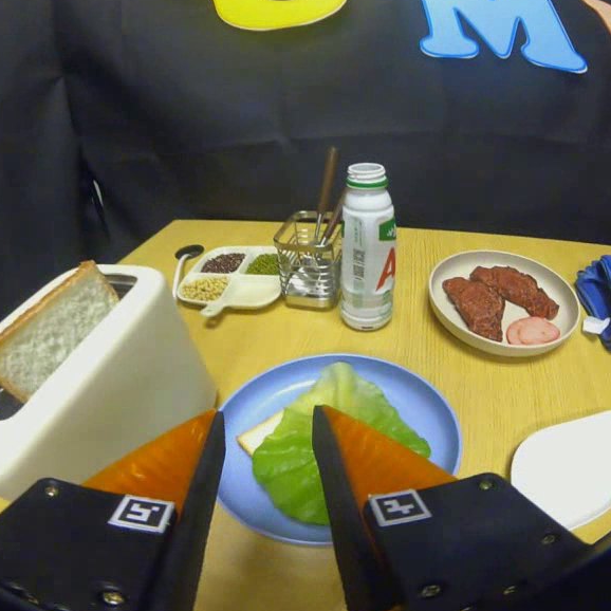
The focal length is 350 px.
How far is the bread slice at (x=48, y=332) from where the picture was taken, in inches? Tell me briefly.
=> The bread slice at (x=48, y=332) sits about 7.3 inches away.
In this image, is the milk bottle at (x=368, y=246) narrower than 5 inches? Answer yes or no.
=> yes
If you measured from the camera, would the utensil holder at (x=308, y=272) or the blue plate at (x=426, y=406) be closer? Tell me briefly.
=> The blue plate is in front.
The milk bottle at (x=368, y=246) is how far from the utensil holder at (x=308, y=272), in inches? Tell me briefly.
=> Roughly 4.5 inches.
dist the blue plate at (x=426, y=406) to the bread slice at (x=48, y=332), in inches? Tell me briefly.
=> The distance is about 11.9 inches.
